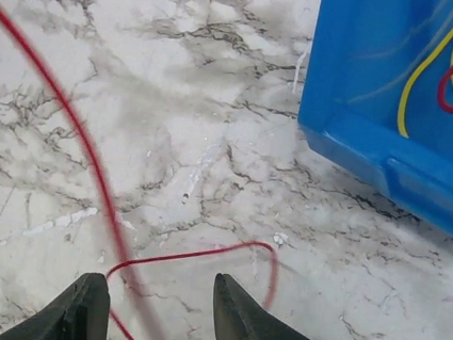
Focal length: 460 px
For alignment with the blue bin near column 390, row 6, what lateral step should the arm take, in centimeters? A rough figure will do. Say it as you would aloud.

Right eight centimetres.

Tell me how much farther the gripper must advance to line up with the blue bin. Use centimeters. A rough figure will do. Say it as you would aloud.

Nine centimetres.

